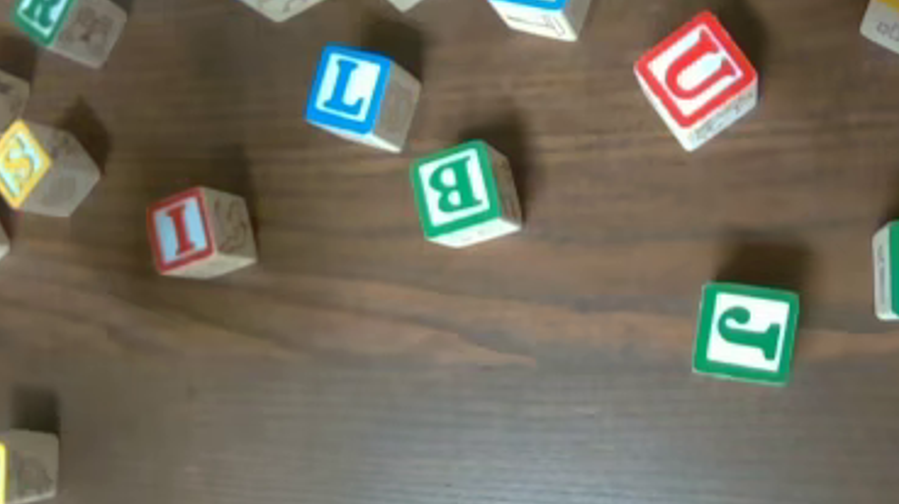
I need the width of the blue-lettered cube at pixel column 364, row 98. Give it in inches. 1.5
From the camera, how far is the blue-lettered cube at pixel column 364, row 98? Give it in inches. 11.7
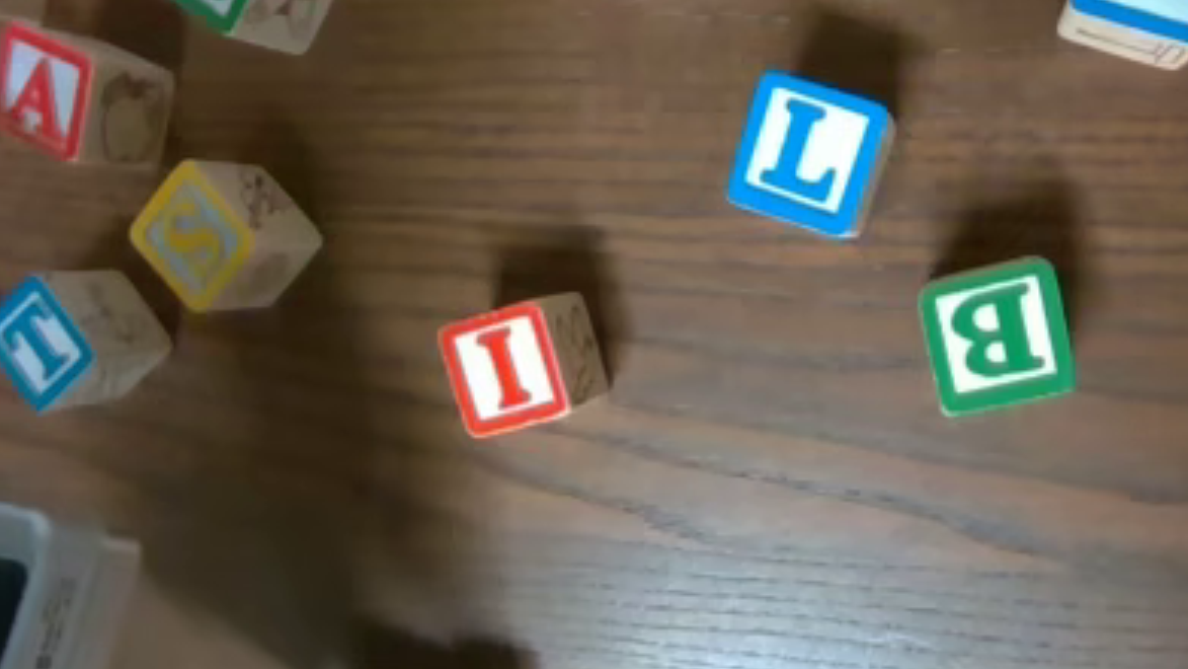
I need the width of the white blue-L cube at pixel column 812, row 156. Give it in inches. 1.2
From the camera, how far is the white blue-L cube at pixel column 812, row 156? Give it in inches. 8.7
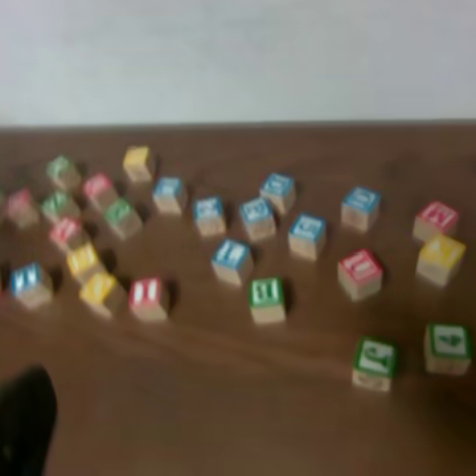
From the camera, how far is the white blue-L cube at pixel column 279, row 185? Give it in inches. 18.9
